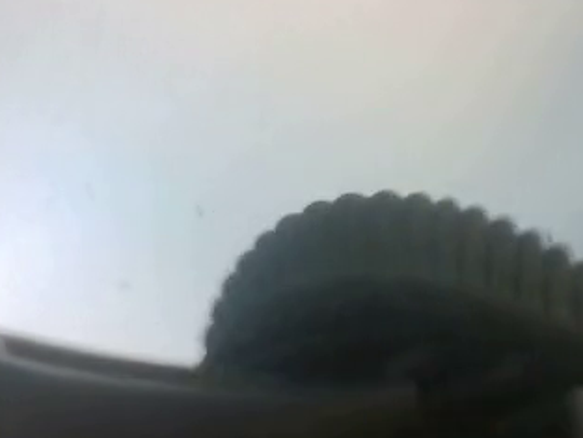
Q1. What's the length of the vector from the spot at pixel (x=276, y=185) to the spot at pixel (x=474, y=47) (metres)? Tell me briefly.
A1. The distance separating the spot at pixel (x=276, y=185) and the spot at pixel (x=474, y=47) is roughly 0.110m.

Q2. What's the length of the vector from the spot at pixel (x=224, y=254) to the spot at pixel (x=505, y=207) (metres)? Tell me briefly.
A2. The distance separating the spot at pixel (x=224, y=254) and the spot at pixel (x=505, y=207) is roughly 0.135m.

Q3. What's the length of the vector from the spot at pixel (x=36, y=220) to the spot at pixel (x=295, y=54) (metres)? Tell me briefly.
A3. The distance separating the spot at pixel (x=36, y=220) and the spot at pixel (x=295, y=54) is roughly 0.158m.

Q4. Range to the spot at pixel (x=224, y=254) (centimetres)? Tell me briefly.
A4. From the viewpoint of this photo, the spot at pixel (x=224, y=254) is 52.4cm away.

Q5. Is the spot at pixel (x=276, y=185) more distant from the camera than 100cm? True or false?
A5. False

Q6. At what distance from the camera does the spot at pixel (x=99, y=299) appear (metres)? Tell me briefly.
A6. From where the picture was taken, the spot at pixel (x=99, y=299) is about 0.546m away.

